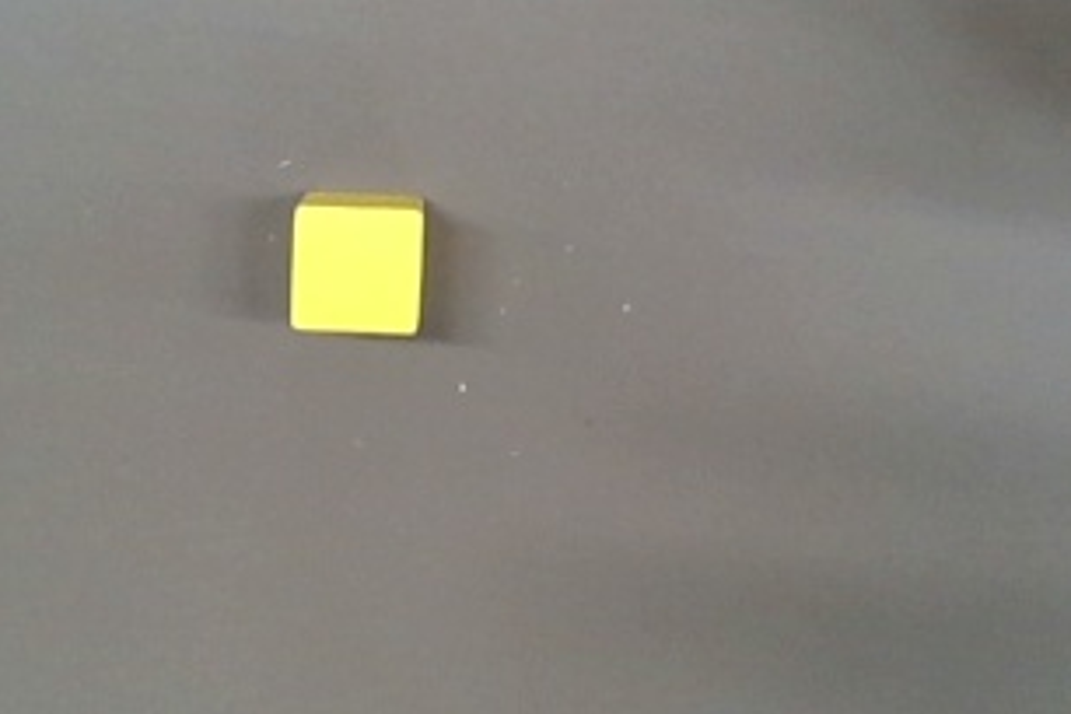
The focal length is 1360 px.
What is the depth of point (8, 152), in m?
0.567
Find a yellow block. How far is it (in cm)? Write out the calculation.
Location: (355, 243)
Edges: (357, 194), (357, 330)
Apparent size = 330 - 194 = 136 px
True size ≈ 5.3 cm
Distance from the camera = focal length × true size / apparent size = 1360 × 5.3 / 136 = 53.0 cm
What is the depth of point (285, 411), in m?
0.584
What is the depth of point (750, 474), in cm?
58.7
